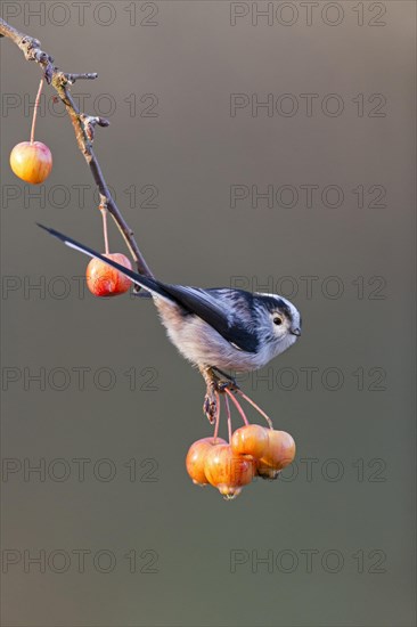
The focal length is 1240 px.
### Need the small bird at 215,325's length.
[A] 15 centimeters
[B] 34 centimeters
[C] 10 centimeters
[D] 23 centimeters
A

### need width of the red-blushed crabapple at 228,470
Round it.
2 centimeters

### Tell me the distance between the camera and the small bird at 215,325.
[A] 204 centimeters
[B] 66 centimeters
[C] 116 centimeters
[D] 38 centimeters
B

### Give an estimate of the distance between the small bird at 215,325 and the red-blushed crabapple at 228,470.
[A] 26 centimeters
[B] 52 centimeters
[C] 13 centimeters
C

